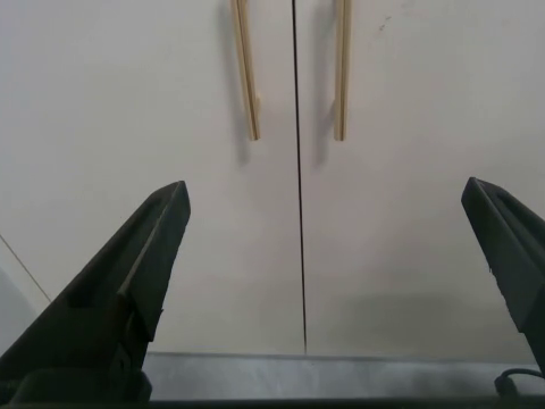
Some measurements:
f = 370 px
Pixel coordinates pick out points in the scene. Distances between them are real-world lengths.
The direct distance between the spot at (270, 130) and the spot at (27, 173) works out to 28 cm.
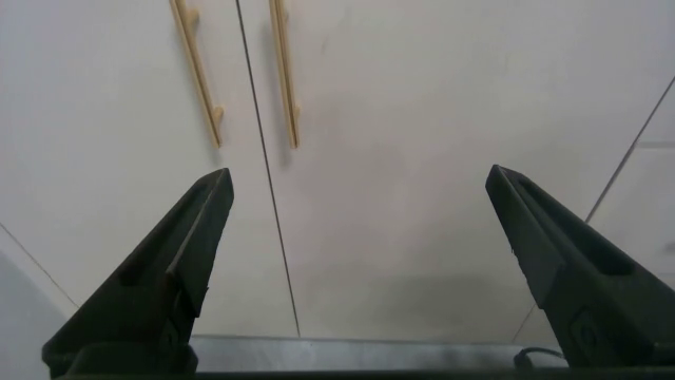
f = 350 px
The direct distance between the spot at (88, 285) and the spot at (627, 219) works out to 81 cm.
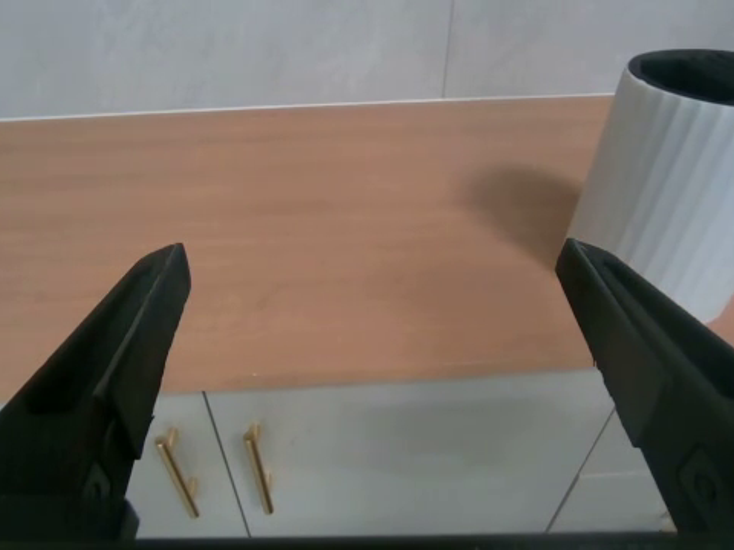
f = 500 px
The direct distance between the spot at (334, 335) and the spot at (115, 236) works out to 29 cm.
